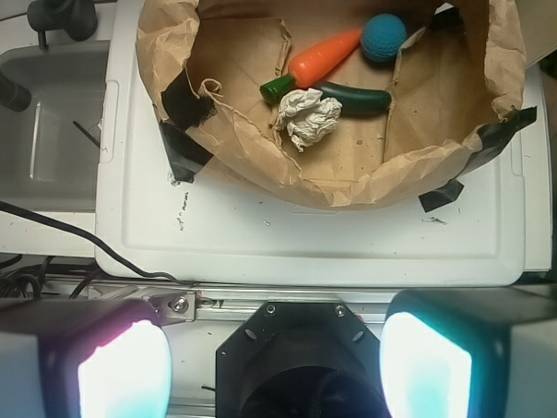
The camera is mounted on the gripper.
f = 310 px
Is point (110, 214) less than 20 inches from the camera?
=> yep
Do you see a white paper anywhere?
=> yep
Point (75, 112) is how far from the camera (inches)? Roughly is fine. Write numbers in words.
=> fourteen inches
